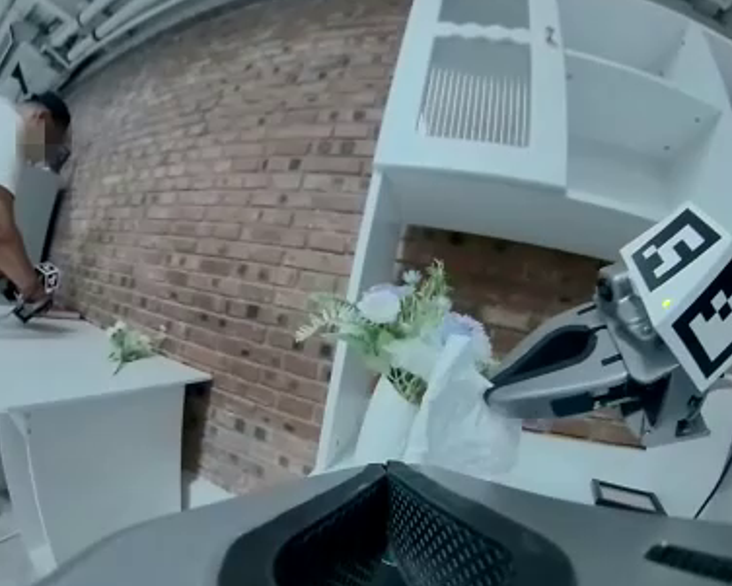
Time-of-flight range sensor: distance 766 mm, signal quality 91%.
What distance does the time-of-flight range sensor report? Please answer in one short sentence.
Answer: The time-of-flight range sensor reports a distance of 766 mm.
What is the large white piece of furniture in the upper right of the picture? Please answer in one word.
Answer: Cabinet
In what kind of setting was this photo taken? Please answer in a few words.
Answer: An indoor room with a brick wall
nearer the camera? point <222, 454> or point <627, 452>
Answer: point <627, 452>
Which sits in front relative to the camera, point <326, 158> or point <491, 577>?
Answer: point <491, 577>
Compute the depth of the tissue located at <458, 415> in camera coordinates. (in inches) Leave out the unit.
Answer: 7.3
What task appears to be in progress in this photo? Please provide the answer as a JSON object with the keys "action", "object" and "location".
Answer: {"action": "handling with a gripper", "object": "crumpled white sheet-like material", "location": "beside a flower arrangement"}
